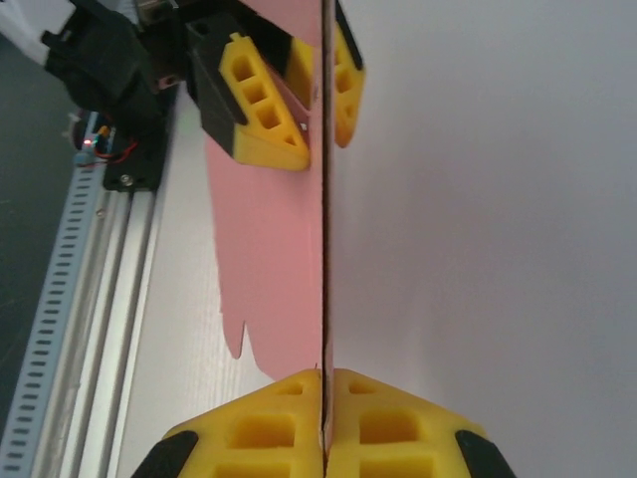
- camera to the spot at pixel x=76, y=61 distance pls
Answer in a sentence.
- The distance between the lens and the spot at pixel x=76, y=61 is 0.364 meters.
- how far between the spot at pixel x=160, y=108 and the spot at pixel x=556, y=299
Answer in a sentence.
- The direct distance between the spot at pixel x=160, y=108 and the spot at pixel x=556, y=299 works out to 0.489 meters.
- From the viewpoint of this shot, is the spot at pixel x=160, y=108 under 0.2 meters away? Yes or no?
- no
- Which one is more in the foreground, the spot at pixel x=380, y=395 or the spot at pixel x=608, y=293? Answer in a sentence.
- Comparing the spot at pixel x=380, y=395 with the spot at pixel x=608, y=293, the nearer to the camera is the spot at pixel x=380, y=395.
- I need to know which of the spot at pixel x=556, y=299 and the spot at pixel x=619, y=97 is farther from the camera. Answer in a sentence.
- For the spot at pixel x=556, y=299 versus the spot at pixel x=619, y=97, the deeper object is the spot at pixel x=619, y=97.
- The spot at pixel x=355, y=237 is how far from the camera? Answer in a sentence.
- The camera is separated from the spot at pixel x=355, y=237 by 0.407 meters.
